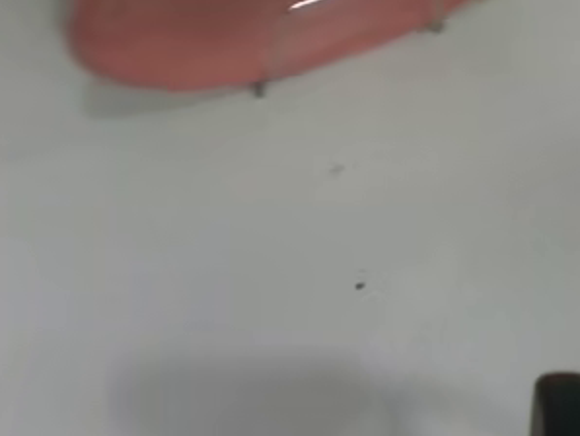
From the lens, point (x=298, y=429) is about 50.3 cm away.
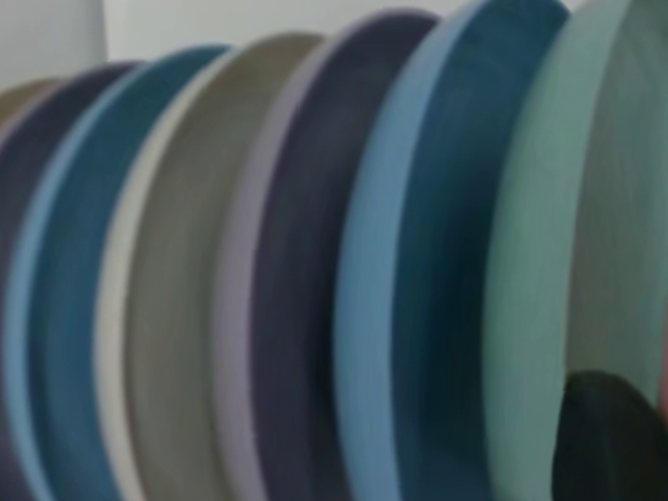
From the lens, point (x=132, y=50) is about 49.0 cm away.
